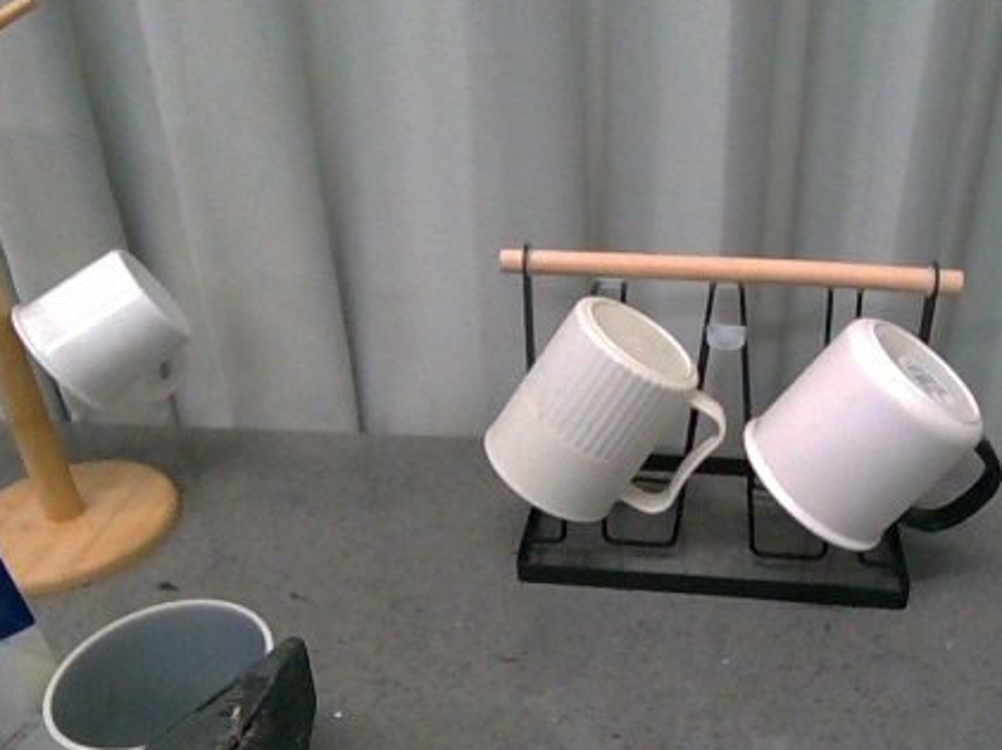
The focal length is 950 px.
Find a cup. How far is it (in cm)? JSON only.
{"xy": [608, 386], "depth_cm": 46.8}
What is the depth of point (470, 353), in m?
0.674
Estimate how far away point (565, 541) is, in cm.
58.3
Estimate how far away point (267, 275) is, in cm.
64.1
